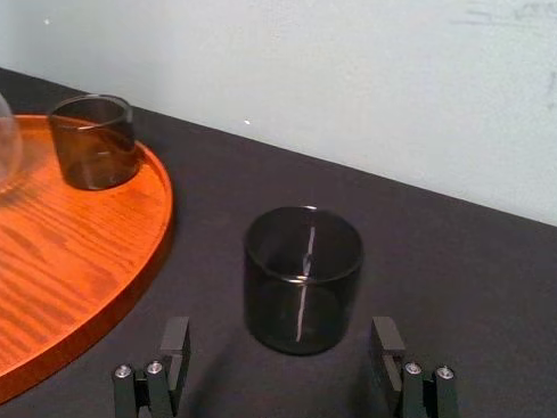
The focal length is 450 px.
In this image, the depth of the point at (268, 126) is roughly 0.47 metres.
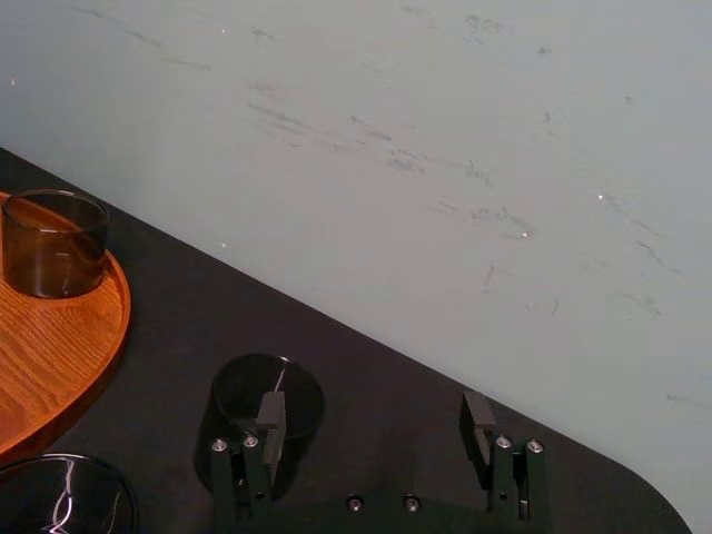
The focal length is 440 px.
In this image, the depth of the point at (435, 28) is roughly 0.35 metres.
